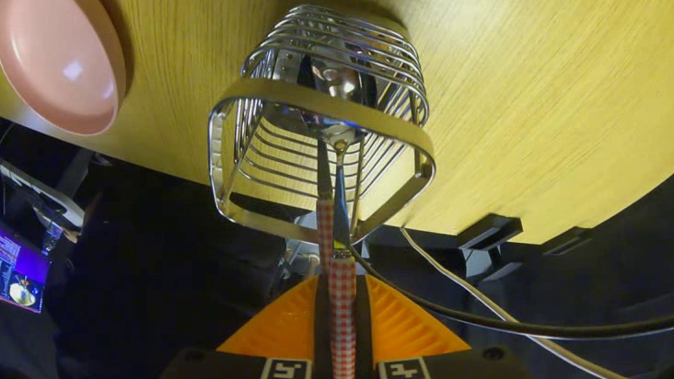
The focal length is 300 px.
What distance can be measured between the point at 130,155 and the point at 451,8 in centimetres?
36.9

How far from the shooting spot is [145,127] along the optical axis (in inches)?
9.83

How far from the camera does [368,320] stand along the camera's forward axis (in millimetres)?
103

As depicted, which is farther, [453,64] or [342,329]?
[453,64]

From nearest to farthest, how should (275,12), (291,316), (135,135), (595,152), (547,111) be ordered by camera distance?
(291,316)
(275,12)
(547,111)
(595,152)
(135,135)

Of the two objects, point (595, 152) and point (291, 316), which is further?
point (595, 152)

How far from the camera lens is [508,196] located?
27.9 centimetres

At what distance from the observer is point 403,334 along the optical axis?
0.301 feet

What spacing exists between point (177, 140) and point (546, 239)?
505 mm

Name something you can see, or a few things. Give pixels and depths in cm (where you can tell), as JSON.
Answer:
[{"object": "wooden table", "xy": [532, 3], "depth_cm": 10.5}, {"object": "pink plate", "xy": [58, 50]}, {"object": "wire cutlery holder", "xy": [320, 122]}]

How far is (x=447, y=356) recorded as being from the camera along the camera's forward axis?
70mm

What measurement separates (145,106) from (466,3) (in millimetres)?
264

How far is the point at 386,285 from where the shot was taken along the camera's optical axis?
0.419 feet

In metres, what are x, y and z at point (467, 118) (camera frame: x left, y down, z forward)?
(-0.092, -0.056, 0.194)

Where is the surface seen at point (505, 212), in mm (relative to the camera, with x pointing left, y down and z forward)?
(-194, 34, 309)

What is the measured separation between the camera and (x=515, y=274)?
2.364ft

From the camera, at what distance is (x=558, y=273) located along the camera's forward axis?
58.4cm

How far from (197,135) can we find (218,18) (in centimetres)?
13.7
